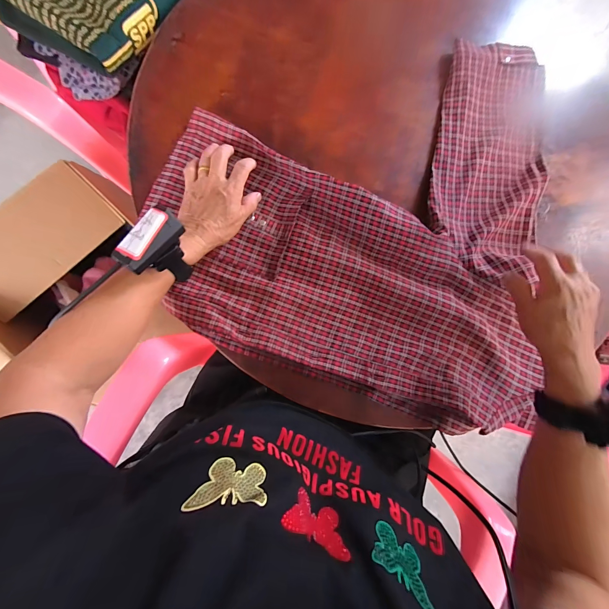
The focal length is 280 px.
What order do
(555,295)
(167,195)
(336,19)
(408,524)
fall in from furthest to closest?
(336,19)
(167,195)
(555,295)
(408,524)

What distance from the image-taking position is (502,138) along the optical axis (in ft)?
1.473

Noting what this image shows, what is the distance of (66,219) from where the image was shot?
576 mm

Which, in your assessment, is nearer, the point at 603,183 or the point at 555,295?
the point at 555,295

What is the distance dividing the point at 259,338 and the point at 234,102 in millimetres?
347

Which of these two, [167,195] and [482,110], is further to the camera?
[482,110]

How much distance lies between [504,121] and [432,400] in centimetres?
45.2

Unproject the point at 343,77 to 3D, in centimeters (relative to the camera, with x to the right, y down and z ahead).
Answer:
(5.9, -34.5, 43.1)

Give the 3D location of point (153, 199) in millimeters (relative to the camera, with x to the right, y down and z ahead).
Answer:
(-203, -142, 383)

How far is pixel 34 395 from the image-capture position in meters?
0.227

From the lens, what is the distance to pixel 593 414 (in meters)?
0.257

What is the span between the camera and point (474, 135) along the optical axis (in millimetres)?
446

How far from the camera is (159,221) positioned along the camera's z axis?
28.5 cm

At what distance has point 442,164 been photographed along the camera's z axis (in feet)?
1.419

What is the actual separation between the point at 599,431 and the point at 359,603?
25.5cm

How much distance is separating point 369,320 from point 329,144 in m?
0.269

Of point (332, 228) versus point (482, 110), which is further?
point (482, 110)

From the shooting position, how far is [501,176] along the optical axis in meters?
0.445

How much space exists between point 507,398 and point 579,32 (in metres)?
1.625

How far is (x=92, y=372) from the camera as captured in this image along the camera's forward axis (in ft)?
0.890

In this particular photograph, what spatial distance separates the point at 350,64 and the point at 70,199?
1.898 ft

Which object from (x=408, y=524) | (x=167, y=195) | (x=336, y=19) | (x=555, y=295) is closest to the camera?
(x=408, y=524)

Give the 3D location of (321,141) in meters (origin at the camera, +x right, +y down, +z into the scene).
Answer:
(0.025, -0.244, 0.425)
